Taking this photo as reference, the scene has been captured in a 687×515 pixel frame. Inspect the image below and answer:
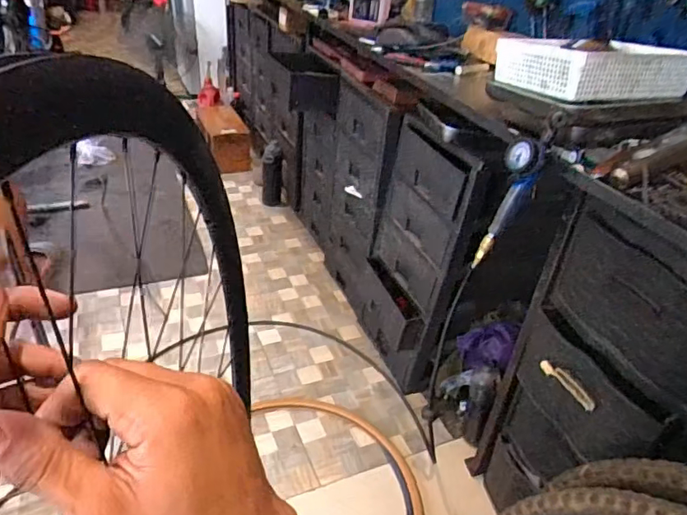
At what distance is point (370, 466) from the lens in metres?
1.365

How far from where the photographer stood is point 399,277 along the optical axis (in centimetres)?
156.8

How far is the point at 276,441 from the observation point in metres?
1.411

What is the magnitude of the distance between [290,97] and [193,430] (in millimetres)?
2087

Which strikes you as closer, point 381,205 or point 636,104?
point 636,104

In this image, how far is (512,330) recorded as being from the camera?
4.170ft

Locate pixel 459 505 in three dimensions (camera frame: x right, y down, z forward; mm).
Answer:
(292, 624, 1318)

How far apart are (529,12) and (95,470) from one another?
4.953 ft

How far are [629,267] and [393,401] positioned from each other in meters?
0.858

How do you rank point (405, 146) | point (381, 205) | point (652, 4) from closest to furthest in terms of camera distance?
point (652, 4)
point (405, 146)
point (381, 205)

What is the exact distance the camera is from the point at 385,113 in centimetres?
148.4

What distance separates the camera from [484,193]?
121.2 centimetres

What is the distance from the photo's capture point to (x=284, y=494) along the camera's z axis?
52.23 inches

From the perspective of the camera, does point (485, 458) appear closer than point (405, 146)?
Yes

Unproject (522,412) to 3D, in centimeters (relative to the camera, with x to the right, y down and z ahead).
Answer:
(40.0, 34.6, 116.6)

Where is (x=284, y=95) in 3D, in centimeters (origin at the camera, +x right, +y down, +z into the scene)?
(-25.6, -70.1, 228.2)

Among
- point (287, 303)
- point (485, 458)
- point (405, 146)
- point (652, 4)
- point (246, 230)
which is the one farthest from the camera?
point (246, 230)

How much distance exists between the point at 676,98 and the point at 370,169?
0.820 meters

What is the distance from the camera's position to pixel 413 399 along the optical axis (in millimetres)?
1577

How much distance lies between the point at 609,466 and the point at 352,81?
1273mm

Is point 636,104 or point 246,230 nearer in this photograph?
point 636,104

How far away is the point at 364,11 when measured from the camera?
66.52 inches

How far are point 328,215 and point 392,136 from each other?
0.620 m
